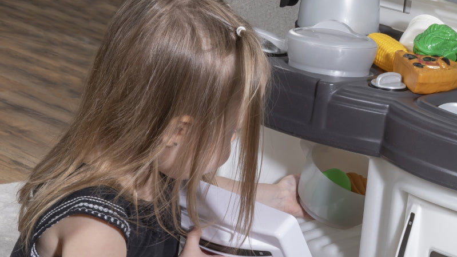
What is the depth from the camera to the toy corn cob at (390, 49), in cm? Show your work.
Opposite edges: (369, 34), (394, 71)
True size across the line of sight ≈ 5.6 cm
Apparent size = √((394 - 369)² + (71 - 34)²) = 45 px
Focal length ≈ 1890 px
Depth = focal length · true size / apparent size = 1890 · 5.6 / 45 = 235.2 cm
